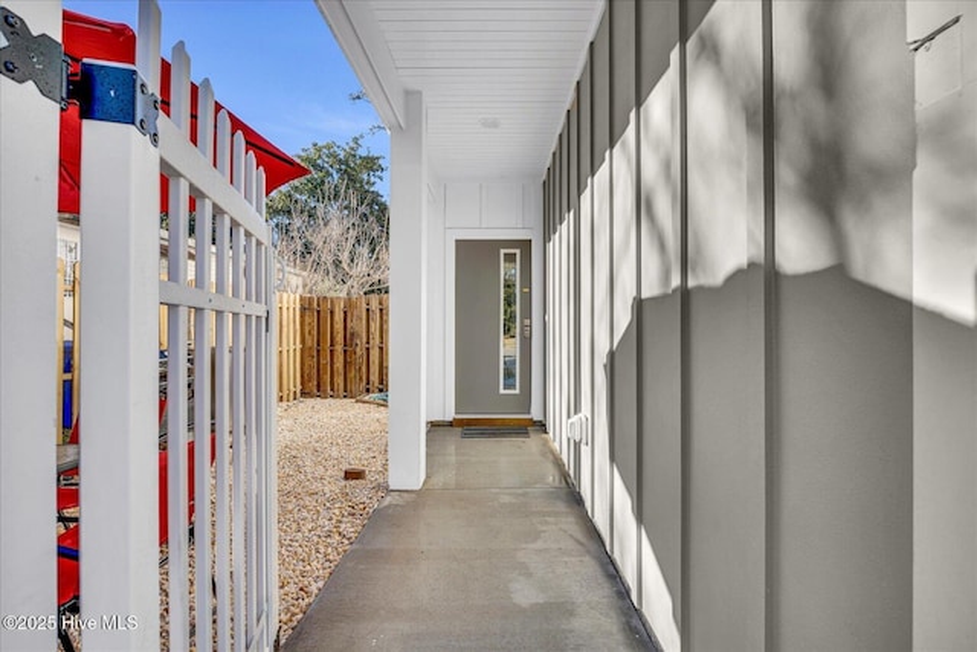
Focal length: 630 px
The vertical picket slat located at (252, 408) appears at a camera distance of 7 feet.
In the depth comparison of the white support column located at (408, 300) and the spot at (791, 388), the closer one is the spot at (791, 388).
The distance from the vertical picket slat located at (252, 408) to the white support column located at (408, 300) is 7 feet.
A string stretched from the spot at (791, 388) to the spot at (791, 257) would measure 1 foot.
The estimated depth of the spot at (869, 60) from the camera is 5 feet.
